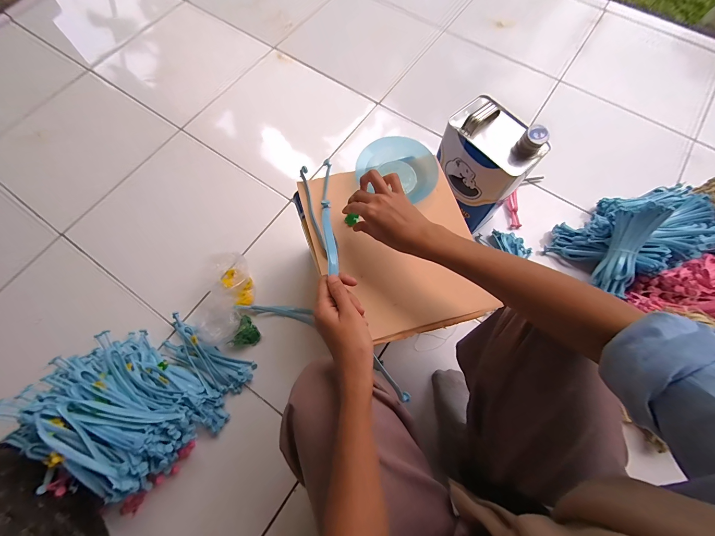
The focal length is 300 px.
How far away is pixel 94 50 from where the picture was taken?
1.306 m

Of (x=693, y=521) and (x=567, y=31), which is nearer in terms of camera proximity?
(x=693, y=521)

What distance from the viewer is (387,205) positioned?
37.9 cm

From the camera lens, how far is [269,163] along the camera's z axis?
968 millimetres

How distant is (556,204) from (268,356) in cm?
78.4

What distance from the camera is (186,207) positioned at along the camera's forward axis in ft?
2.449

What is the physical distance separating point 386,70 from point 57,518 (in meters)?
1.316

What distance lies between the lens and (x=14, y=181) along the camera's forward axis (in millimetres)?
744

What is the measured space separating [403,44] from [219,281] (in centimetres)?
92.4

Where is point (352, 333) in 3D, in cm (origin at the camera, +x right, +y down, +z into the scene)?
(-0.5, 6.7, 30.5)

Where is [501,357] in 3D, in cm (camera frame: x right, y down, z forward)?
(18.2, 11.4, 38.0)

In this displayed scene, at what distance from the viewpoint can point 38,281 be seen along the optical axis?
26.26 inches

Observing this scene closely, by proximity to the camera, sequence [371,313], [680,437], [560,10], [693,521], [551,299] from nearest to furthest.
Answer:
[693,521] < [680,437] < [551,299] < [371,313] < [560,10]

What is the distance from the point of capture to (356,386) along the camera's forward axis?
295 millimetres

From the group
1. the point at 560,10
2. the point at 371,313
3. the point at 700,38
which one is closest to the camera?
the point at 371,313

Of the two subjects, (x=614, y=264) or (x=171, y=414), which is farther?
(x=614, y=264)

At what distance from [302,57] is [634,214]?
3.439ft

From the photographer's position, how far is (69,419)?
1.447 ft

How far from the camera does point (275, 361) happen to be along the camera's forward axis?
0.643 metres

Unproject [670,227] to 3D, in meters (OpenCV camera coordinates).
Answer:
(0.650, -0.083, 0.624)

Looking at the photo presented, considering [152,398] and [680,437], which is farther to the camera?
[152,398]

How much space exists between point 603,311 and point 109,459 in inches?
26.54

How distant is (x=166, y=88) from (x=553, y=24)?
131.6 cm
